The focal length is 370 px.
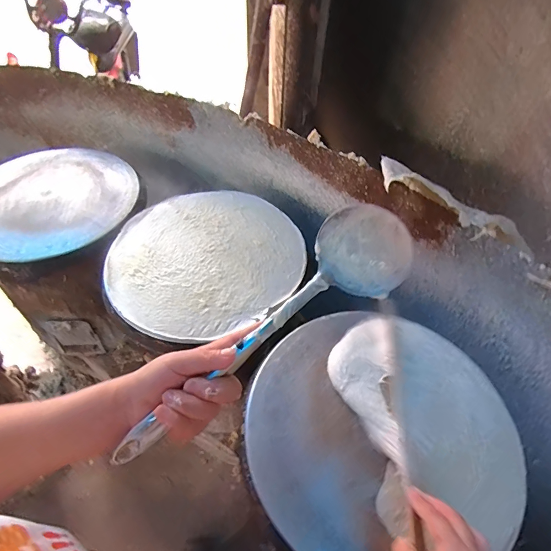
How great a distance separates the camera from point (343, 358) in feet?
1.844

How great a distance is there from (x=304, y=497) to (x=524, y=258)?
46.5cm

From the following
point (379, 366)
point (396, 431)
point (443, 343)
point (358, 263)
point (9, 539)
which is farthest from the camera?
point (443, 343)

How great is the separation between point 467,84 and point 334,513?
3.307ft

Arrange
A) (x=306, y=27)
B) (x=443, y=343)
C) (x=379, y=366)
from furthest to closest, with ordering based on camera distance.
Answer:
(x=306, y=27), (x=443, y=343), (x=379, y=366)

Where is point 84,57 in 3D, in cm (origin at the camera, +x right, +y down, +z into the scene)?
(-99.3, -113.3, 192.7)

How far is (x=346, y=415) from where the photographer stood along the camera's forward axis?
1.722 ft

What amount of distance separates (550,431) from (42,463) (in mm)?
745

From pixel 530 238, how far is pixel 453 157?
35.0 centimetres

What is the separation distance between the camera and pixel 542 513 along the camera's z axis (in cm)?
68.8

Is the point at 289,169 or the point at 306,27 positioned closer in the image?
the point at 289,169

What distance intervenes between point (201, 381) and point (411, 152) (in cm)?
114.9

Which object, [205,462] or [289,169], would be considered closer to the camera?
[289,169]

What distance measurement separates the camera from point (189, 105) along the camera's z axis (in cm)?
87.0

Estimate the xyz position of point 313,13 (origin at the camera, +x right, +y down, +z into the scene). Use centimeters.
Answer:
(21.0, -145.4, 206.3)

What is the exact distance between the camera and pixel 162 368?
33.4cm

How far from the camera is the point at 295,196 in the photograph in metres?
0.884

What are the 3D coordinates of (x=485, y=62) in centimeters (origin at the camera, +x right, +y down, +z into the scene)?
(49.6, -50.2, 87.6)

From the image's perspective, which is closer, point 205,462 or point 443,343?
point 443,343

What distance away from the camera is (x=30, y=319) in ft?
3.034

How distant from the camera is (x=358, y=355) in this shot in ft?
1.842

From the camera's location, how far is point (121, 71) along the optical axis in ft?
7.965

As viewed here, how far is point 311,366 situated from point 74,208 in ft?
2.063
